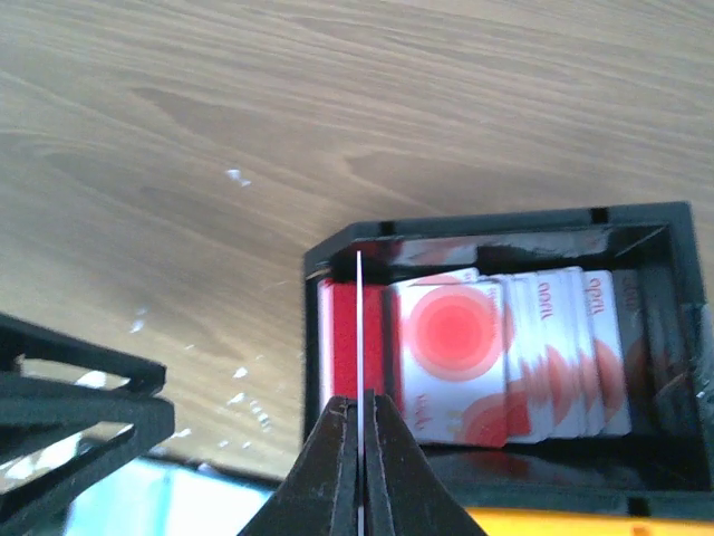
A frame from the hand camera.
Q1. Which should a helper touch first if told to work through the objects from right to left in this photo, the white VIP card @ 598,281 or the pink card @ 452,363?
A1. the white VIP card

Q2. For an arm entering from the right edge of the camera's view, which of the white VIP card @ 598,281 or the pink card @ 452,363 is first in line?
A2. the white VIP card

